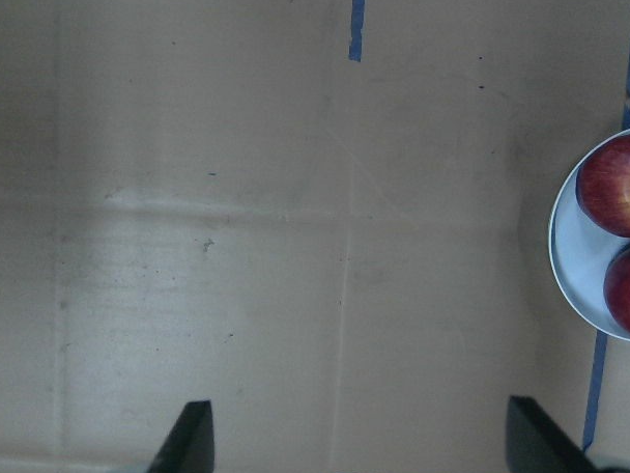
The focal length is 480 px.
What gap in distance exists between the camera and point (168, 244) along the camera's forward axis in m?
0.413

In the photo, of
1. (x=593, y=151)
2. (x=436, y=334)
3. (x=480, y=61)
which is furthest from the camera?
(x=436, y=334)

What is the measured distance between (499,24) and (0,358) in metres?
0.513

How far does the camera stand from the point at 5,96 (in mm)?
401

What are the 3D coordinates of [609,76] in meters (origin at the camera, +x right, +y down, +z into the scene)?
(0.243, -0.132, 0.393)

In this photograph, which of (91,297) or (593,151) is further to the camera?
(91,297)

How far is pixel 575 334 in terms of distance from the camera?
1.368 ft

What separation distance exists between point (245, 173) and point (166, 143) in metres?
0.070

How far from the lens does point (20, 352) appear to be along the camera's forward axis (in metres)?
0.425

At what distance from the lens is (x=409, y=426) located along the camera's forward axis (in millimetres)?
429

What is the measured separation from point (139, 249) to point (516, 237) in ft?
1.059

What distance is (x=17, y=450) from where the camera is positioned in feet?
1.426

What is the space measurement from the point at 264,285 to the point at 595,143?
0.994ft

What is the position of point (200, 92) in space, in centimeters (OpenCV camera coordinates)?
(-9.5, -11.9, 39.9)

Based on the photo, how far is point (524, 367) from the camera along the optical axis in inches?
16.58

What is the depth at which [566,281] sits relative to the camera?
401 millimetres

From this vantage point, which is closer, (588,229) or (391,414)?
(588,229)

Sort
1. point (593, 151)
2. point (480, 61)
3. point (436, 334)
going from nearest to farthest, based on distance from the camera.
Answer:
1. point (593, 151)
2. point (480, 61)
3. point (436, 334)

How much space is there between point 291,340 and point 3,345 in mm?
254

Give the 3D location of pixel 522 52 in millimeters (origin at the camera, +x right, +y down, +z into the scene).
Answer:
(170, -151, 392)

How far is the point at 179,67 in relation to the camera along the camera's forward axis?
1.303 ft

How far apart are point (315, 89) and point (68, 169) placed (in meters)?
0.218
